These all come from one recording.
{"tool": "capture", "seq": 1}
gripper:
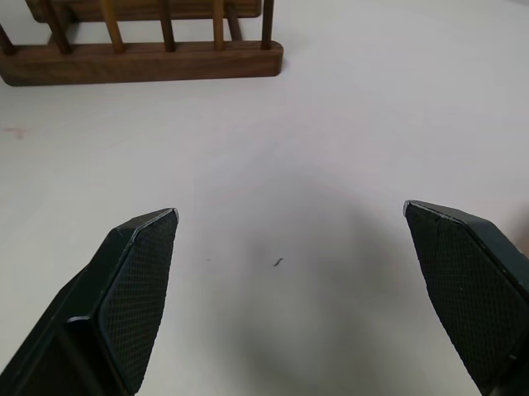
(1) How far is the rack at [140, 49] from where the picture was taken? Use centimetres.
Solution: 24.6
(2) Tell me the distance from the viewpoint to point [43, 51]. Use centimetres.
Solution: 23.9
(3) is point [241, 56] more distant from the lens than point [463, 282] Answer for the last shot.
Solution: yep
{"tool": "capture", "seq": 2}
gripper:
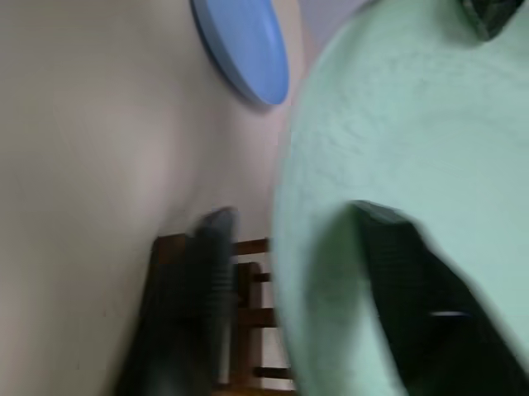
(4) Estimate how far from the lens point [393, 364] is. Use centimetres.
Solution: 7.3
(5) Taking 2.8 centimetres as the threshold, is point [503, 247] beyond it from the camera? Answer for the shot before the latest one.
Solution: yep
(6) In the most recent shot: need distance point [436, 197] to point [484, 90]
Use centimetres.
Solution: 5.1
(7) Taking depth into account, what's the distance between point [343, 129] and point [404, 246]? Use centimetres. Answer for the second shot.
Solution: 4.6
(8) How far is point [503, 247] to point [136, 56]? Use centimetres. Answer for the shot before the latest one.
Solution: 25.4
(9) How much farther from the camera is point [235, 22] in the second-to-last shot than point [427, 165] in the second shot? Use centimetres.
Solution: 16.8
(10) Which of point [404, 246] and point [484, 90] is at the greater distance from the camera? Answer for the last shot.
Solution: point [484, 90]
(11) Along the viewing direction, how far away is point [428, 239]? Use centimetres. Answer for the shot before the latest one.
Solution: 8.9
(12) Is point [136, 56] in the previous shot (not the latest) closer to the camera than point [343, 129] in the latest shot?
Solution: nope
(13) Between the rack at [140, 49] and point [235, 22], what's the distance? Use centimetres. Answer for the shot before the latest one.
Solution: 9.4
